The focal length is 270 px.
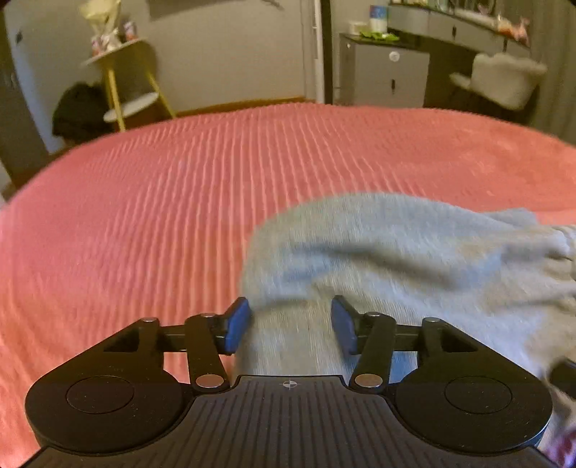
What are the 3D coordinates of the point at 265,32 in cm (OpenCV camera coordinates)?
(-13.2, -128.0, 131.3)

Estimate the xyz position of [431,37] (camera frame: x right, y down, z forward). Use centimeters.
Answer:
(75.1, -104.3, 95.7)

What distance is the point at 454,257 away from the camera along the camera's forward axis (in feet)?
0.47

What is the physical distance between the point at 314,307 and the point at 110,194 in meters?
0.35

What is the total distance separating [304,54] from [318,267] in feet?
5.73

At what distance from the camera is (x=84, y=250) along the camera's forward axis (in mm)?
274

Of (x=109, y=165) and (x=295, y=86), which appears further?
(x=295, y=86)

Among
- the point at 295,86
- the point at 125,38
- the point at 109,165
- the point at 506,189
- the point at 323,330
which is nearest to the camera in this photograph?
the point at 323,330

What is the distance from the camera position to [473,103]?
1139 mm

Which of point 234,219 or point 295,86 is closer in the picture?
point 234,219

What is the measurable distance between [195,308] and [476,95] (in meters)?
1.67

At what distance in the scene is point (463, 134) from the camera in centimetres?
38.4

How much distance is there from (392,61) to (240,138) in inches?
45.41

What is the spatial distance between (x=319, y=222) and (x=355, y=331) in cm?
8.0

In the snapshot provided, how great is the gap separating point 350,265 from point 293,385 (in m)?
0.10

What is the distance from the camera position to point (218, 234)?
0.28m

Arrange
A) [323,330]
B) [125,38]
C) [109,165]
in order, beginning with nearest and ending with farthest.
[323,330] → [109,165] → [125,38]

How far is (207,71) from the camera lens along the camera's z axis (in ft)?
4.84

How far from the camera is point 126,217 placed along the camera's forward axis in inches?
11.91

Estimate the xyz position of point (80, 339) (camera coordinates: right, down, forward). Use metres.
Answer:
(-0.211, 0.103, 0.201)

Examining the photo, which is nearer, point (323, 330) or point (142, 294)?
point (323, 330)

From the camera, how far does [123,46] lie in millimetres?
983

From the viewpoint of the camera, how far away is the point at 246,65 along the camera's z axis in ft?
4.85
